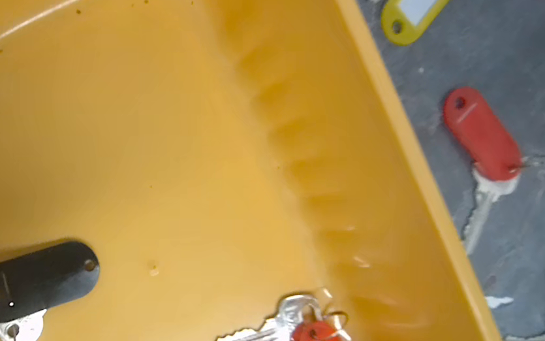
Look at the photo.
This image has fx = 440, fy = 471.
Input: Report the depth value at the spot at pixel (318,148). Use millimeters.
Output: 186 millimeters.
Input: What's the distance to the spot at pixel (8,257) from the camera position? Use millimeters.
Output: 150 millimeters.
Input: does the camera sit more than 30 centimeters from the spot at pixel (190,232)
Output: Nope.
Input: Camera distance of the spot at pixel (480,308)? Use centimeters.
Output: 16.6 centimeters.
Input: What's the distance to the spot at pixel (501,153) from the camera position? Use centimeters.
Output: 25.9 centimeters.
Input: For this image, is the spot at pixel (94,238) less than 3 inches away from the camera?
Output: Nope.
